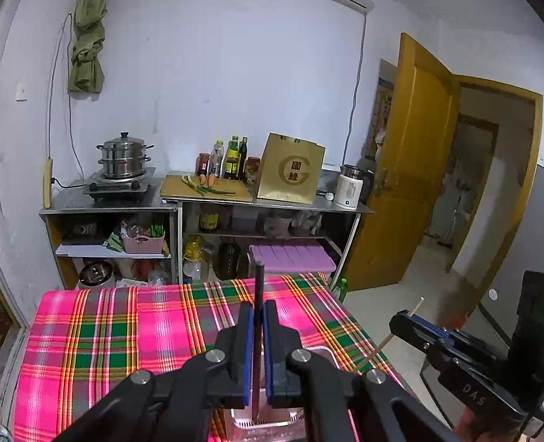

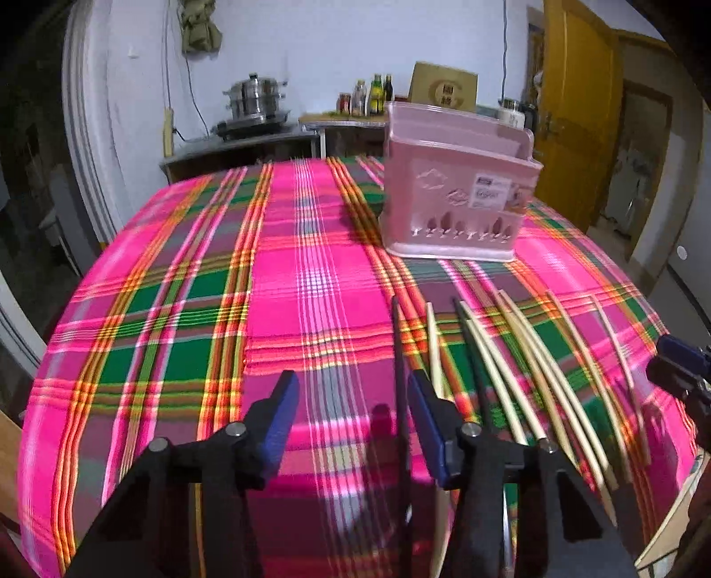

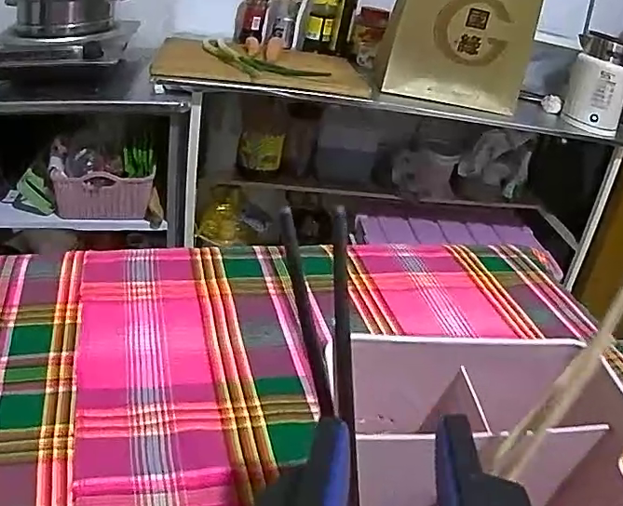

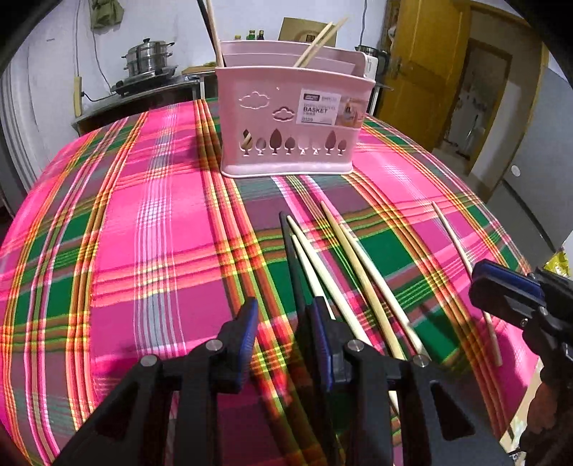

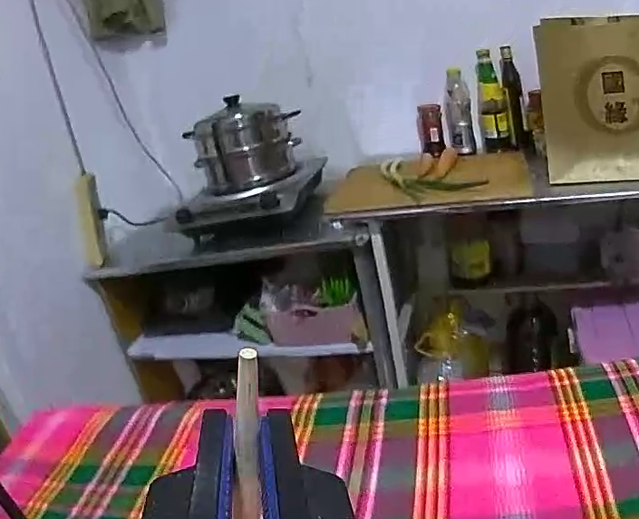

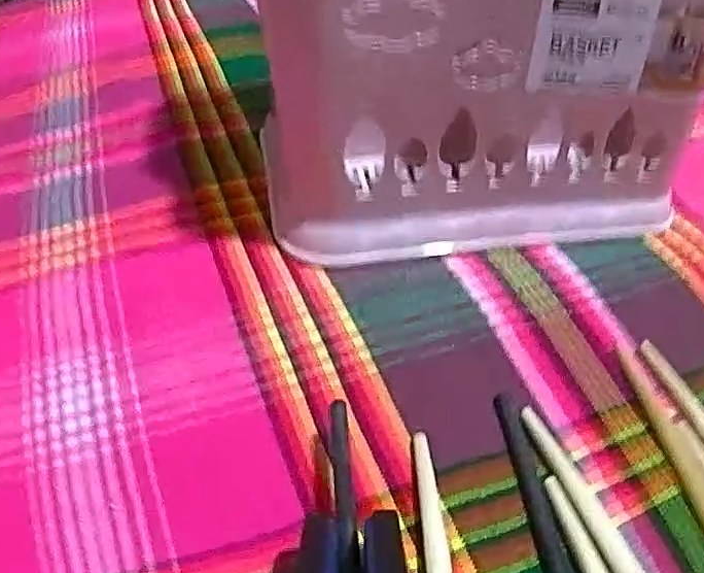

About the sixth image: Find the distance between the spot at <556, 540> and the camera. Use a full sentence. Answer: The camera sees the spot at <556, 540> at a depth of 13.0 cm.
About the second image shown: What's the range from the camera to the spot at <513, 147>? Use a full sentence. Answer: Along the camera's viewing axis, the spot at <513, 147> is 20.9 cm out.
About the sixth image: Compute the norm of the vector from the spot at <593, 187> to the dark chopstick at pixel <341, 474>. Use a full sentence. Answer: The Euclidean distance from the spot at <593, 187> to the dark chopstick at pixel <341, 474> measures 12.6 cm.
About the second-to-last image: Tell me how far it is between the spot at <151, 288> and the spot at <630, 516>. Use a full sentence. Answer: A string stretched from the spot at <151, 288> to the spot at <630, 516> would measure 134.4 cm.
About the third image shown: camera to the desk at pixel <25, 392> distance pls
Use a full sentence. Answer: The photo places the desk at pixel <25, 392> at a depth of 37.4 cm.
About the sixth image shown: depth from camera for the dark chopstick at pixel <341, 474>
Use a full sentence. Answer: The range from the camera to the dark chopstick at pixel <341, 474> is 14.0 cm.
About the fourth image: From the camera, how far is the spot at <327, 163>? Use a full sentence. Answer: The spot at <327, 163> appears at a camera distance of 21.7 cm.
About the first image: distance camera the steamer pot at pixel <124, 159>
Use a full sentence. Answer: From where the picture was taken, the steamer pot at pixel <124, 159> is about 98.4 cm away.
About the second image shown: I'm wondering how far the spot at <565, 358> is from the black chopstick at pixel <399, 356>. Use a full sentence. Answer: The Euclidean distance from the black chopstick at pixel <399, 356> to the spot at <565, 358> measures 13.8 cm.
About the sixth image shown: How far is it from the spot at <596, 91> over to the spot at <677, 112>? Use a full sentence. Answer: The real-world distance between the spot at <596, 91> and the spot at <677, 112> is approximately 3.4 cm.
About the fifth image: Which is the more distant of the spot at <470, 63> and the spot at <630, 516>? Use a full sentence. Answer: Of the spot at <470, 63> and the spot at <630, 516>, the one farther from the camera is the spot at <470, 63>.
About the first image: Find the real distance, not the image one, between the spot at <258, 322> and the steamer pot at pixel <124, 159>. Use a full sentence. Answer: Taking depth into account, the spot at <258, 322> and the steamer pot at pixel <124, 159> are 117.0 cm apart.
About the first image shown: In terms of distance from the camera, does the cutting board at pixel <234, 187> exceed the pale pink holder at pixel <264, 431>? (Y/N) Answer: Y
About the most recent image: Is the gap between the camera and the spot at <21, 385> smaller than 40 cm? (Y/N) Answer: Y
